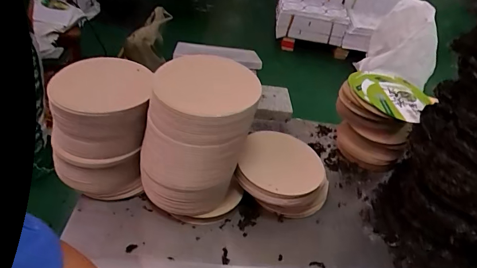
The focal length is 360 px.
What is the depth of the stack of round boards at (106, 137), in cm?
61.7
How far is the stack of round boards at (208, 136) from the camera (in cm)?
58.0
